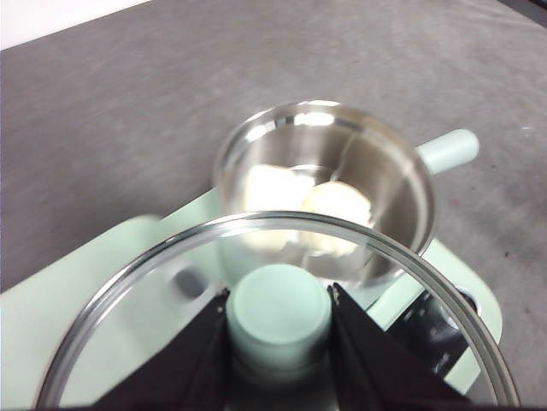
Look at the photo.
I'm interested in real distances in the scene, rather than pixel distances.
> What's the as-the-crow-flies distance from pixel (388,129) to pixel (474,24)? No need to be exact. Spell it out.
Fifty-two centimetres.
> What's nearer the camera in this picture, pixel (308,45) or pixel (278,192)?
Pixel (278,192).
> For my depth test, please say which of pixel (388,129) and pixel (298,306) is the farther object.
Pixel (388,129).
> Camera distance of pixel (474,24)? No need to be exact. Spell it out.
Sixty-eight centimetres.
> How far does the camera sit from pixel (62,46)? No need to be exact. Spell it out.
Fifty-three centimetres.
